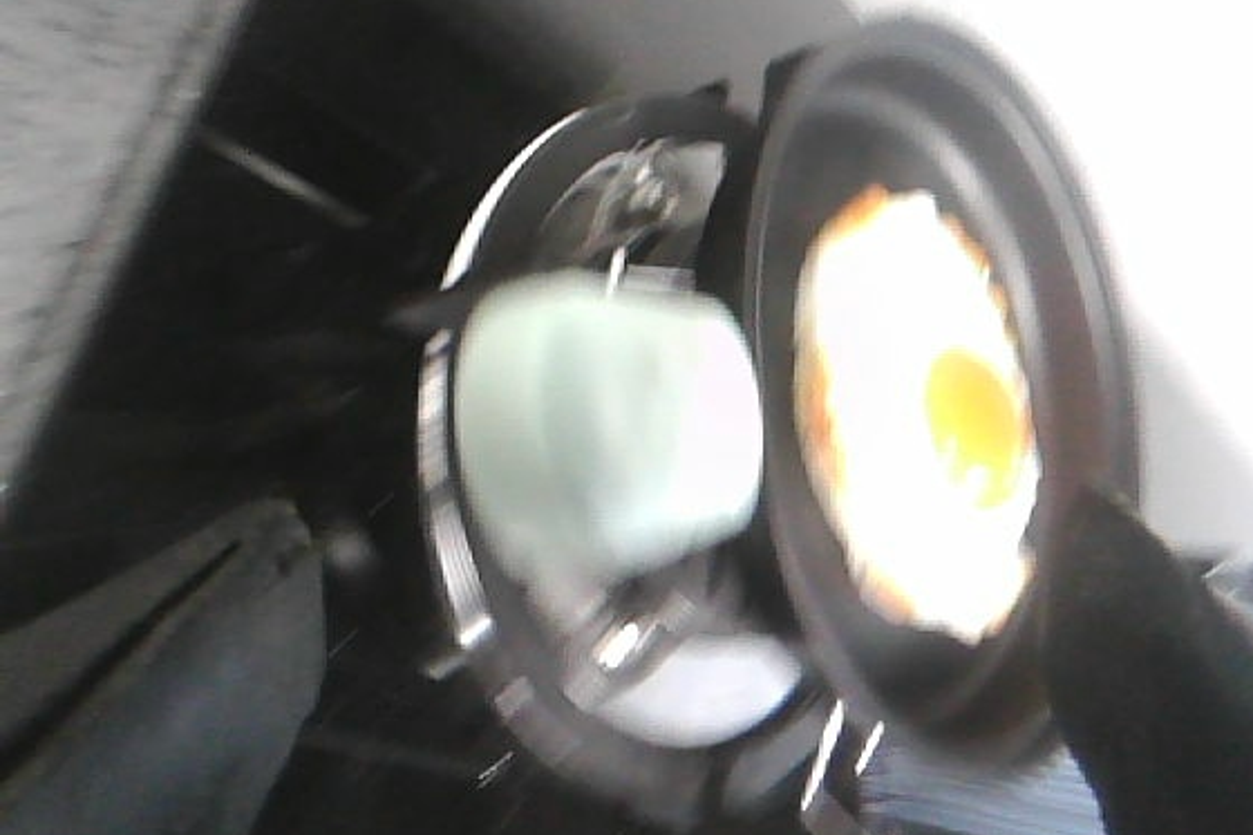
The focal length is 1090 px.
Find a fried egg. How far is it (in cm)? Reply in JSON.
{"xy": [911, 392], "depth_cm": 25.2}
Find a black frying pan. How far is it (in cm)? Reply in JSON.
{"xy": [902, 106], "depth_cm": 26.4}
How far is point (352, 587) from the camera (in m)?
0.223
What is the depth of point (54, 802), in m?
0.065
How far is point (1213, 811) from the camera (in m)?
0.078
